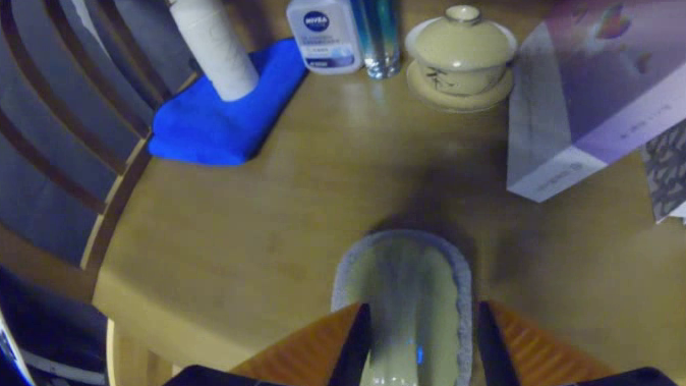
Q1. Tell me if pixel x=278, y=111 is farther away than the glazed cream lidded teacup @ x=462, y=49.
A1. Yes

Q2. Please estimate how far pixel x=598, y=70 lies from the glazed cream lidded teacup @ x=462, y=49. Tell me briefly.
A2. Straight-line distance, pixel x=598, y=70 to the glazed cream lidded teacup @ x=462, y=49: 9.6 cm.

Q3. how far away is the tall white pump bottle @ x=211, y=36 from the camera in this shot
Tell me briefly.
A3. The z-distance from the camera to the tall white pump bottle @ x=211, y=36 is 23.7 cm.

Q4. Check if pixel x=594, y=346 is closer to camera than pixel x=282, y=316.
A4. Yes

Q5. Is the camera more than 11 cm away from the wooden countertop @ x=251, y=214?
A5. Yes

